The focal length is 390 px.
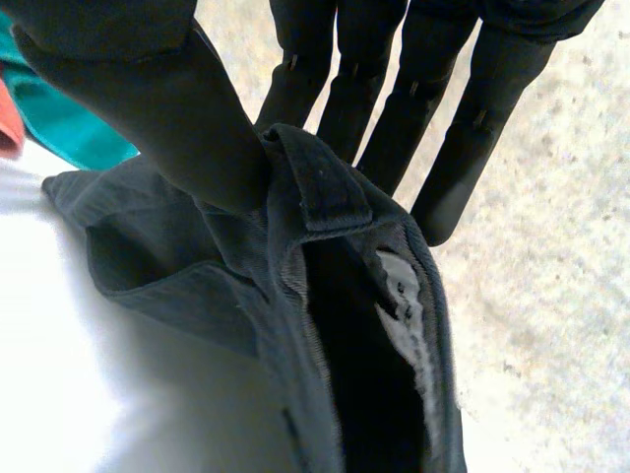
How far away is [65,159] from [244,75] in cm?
44.5

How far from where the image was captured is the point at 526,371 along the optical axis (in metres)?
0.61

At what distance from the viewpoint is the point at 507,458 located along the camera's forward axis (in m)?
0.62

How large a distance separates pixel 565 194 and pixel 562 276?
0.12 meters

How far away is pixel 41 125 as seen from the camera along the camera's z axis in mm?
448

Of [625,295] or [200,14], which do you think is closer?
[625,295]

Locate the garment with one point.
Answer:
(295, 186)

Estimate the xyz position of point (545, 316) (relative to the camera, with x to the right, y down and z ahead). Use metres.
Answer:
(0.362, 0.129, 0.595)

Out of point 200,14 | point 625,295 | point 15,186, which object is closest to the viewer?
point 15,186

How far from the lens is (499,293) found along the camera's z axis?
621 mm

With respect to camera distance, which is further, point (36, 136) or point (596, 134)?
point (596, 134)

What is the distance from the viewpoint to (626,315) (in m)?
0.55

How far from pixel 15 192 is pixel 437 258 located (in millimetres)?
582

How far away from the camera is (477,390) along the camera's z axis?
25.31 inches

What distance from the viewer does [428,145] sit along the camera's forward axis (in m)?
0.65

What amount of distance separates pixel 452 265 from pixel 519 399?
23.6cm

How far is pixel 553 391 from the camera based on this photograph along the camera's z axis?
1.955ft

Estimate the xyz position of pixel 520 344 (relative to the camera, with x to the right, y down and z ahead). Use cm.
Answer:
(33.2, 17.6, 61.2)
